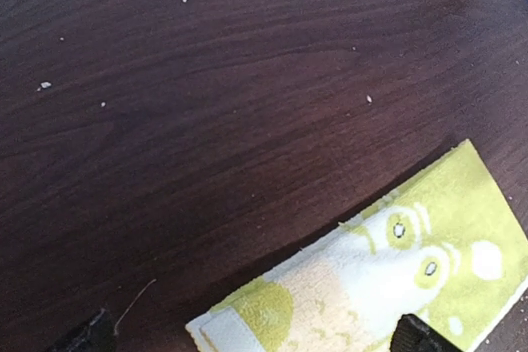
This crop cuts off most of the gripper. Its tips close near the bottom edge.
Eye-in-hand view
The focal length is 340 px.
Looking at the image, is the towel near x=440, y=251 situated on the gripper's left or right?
Right

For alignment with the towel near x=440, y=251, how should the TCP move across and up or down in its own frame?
Right: 0.125m, then down: 0.048m

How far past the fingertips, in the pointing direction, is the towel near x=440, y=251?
0.093m

